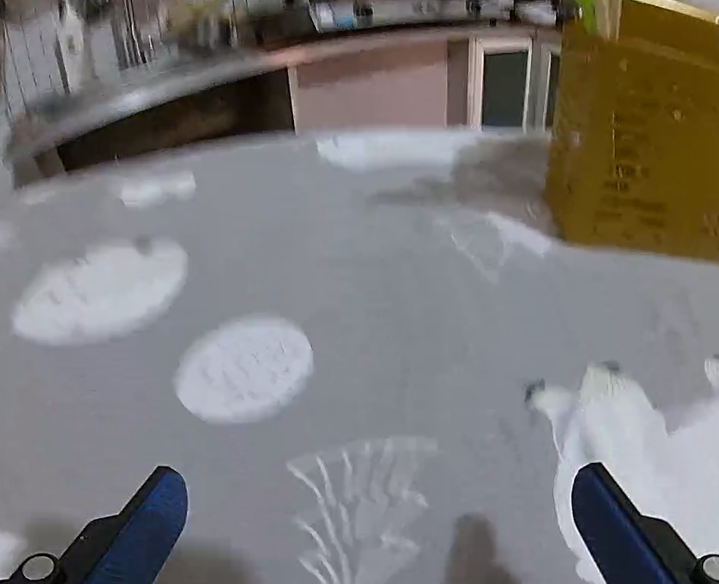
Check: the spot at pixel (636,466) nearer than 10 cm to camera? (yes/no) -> No.
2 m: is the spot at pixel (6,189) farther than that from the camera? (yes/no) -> No.
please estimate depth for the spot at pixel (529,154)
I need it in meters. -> 0.359
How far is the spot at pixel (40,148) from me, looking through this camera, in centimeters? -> 71.4
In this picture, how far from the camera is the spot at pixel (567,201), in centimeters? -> 27.0
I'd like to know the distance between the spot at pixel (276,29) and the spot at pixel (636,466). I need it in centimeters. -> 128.9
